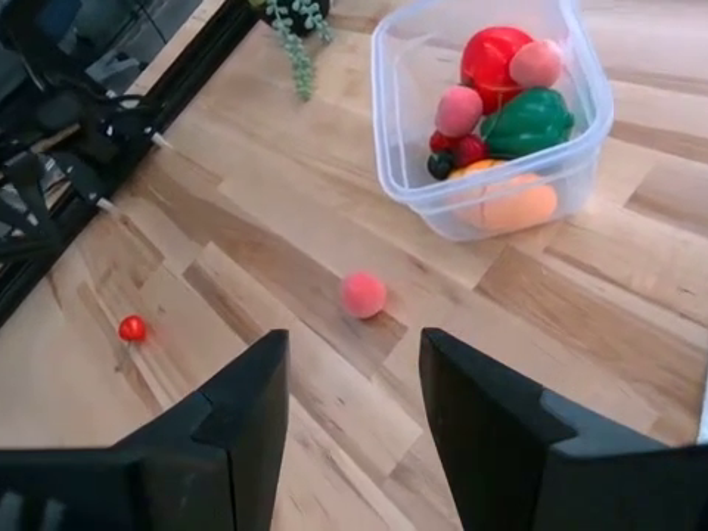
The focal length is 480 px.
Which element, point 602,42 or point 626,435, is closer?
point 626,435

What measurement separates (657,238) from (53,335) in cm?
56.8

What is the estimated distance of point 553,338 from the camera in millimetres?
285

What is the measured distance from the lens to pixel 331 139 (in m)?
0.45

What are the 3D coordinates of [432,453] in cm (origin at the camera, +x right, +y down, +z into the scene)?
(4.5, 11.0, 28.4)

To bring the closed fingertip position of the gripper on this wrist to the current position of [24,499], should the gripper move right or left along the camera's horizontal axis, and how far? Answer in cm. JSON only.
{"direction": "left", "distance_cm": 2.7}

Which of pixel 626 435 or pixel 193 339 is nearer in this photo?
pixel 626 435

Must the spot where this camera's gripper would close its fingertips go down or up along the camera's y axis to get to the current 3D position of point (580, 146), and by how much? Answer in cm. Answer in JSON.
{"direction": "up", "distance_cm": 7.5}

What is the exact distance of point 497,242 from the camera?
0.33 m

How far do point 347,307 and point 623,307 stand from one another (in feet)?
0.54

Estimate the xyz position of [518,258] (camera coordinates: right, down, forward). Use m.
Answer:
(0.104, -0.004, 0.317)

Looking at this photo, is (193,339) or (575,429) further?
(193,339)

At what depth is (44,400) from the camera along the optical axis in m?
0.47

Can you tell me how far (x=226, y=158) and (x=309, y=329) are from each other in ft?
0.82

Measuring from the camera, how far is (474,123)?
13.42 inches

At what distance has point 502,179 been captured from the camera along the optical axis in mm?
252

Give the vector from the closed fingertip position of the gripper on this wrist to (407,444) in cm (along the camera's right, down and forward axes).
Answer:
(3.0, 8.9, 18.3)

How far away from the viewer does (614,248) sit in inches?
11.57

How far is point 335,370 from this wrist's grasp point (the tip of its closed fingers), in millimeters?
235

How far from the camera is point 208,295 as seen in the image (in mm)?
431

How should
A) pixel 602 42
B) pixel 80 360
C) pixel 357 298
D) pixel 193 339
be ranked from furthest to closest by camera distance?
pixel 80 360, pixel 193 339, pixel 602 42, pixel 357 298

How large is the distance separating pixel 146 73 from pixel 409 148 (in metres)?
0.56

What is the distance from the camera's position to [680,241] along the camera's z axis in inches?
11.00

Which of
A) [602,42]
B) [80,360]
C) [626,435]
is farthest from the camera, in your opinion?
[80,360]

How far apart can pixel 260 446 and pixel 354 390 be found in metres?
0.26

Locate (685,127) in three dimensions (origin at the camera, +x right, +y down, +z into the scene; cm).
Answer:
(20.2, -8.4, 30.9)

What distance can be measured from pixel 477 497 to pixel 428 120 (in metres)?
0.36
